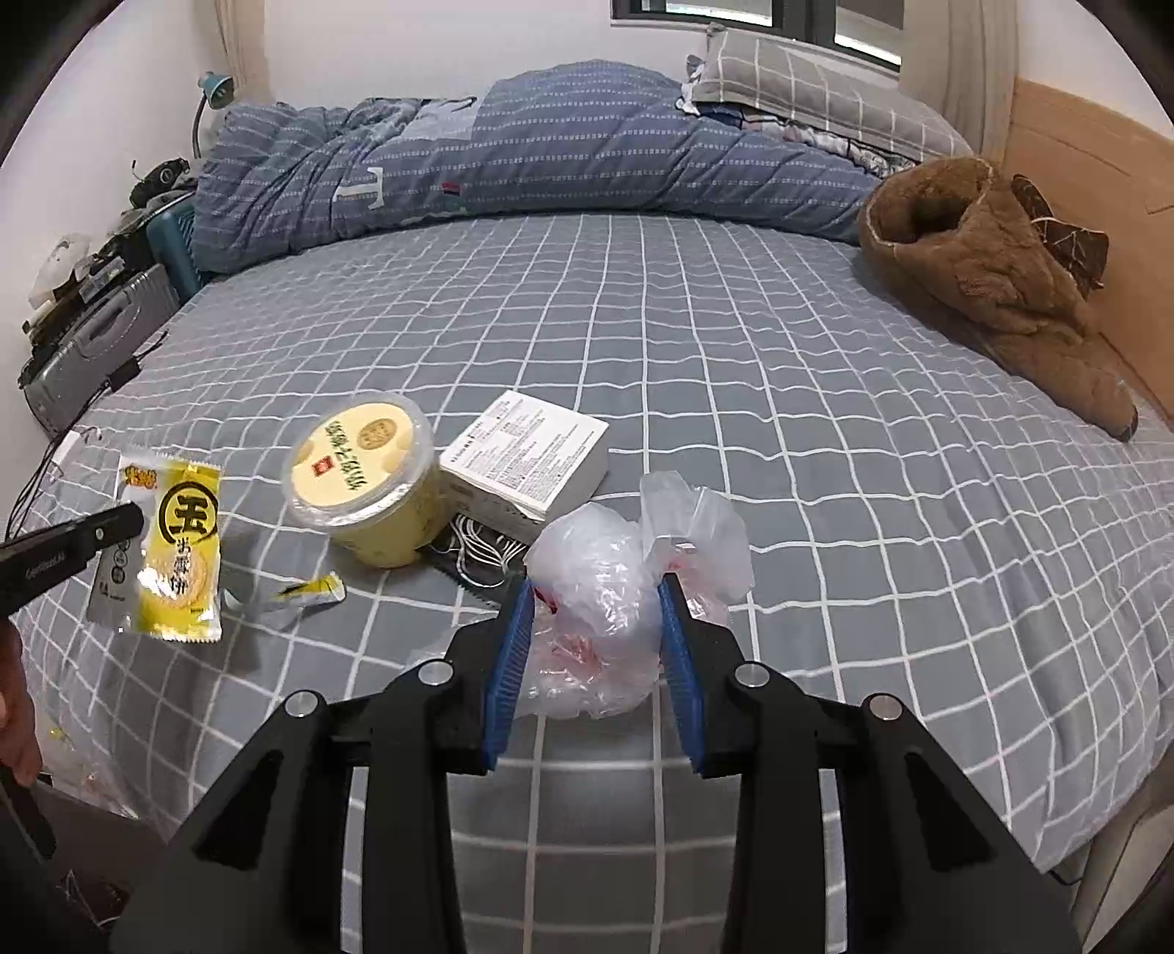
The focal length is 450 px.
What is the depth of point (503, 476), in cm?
22.1
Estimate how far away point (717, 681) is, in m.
0.075
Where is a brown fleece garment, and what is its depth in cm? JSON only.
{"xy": [947, 233], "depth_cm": 38.3}
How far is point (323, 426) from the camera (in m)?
0.221
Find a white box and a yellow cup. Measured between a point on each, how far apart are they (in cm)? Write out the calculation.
White box: at (532, 459), depth ≈ 22.9 cm
Yellow cup: at (360, 478), depth ≈ 19.4 cm
Gap in the image plane ≈ 8.0 cm
Depth gap = 22.9 - 19.4 = 3.5 cm
Distance = √(gap in the image plane² + depth gap²) = √(8.0² + 3.5²) = 8.7 cm
